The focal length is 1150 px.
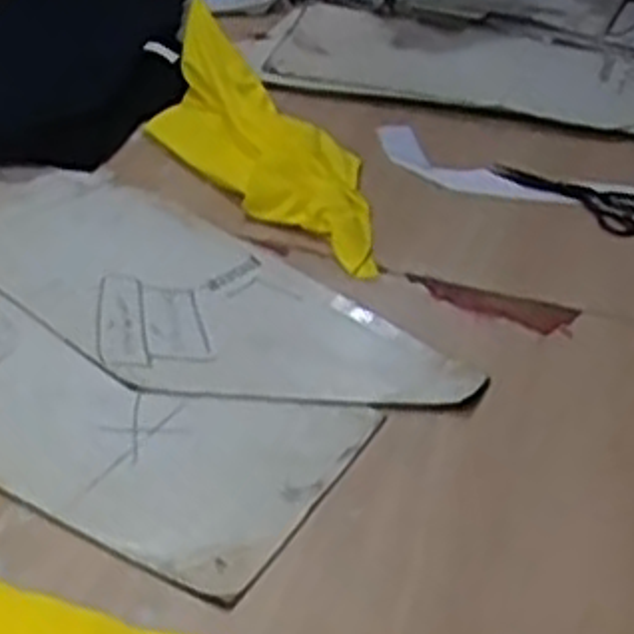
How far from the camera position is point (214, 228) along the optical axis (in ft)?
4.213

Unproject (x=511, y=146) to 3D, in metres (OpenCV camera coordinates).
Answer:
(0.251, -0.220, 1.482)

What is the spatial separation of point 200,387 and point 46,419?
14.4cm

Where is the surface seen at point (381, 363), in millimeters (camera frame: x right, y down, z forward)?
(62, 44, 1109)

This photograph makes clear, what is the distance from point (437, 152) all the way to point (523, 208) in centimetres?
14.2

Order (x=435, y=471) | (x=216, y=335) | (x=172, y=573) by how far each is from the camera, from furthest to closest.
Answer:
(x=216, y=335) > (x=435, y=471) > (x=172, y=573)

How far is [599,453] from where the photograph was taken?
3.359 feet

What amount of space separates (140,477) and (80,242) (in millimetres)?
359

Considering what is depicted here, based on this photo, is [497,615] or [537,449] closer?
[497,615]

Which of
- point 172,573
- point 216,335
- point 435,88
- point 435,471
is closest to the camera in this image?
point 172,573

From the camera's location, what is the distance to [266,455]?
1.023 metres

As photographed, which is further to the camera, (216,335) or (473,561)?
(216,335)

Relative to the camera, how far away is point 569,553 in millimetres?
951

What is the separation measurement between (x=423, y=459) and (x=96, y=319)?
363 mm

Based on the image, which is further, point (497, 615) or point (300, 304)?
point (300, 304)

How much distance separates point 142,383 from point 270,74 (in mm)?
682

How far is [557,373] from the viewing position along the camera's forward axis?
1.107 meters

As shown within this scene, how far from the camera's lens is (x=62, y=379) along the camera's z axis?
1.078m

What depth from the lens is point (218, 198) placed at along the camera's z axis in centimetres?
132.9

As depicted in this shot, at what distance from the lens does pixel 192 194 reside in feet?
4.406

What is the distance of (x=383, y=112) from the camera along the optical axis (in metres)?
1.495

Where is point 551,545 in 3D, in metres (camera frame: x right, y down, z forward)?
(0.189, 0.184, 0.955)

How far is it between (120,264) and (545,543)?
1.730ft
